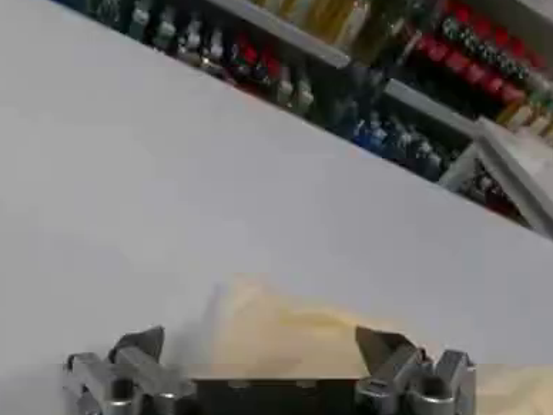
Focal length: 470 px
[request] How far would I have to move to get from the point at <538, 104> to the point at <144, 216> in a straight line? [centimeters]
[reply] ~148.9 centimeters
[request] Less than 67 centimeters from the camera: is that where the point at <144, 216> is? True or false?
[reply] True
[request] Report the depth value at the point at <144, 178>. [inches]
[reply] It's 13.0 inches away.
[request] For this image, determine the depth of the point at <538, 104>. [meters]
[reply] 1.477 meters or so.
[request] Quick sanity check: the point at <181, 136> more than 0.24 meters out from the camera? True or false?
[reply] True
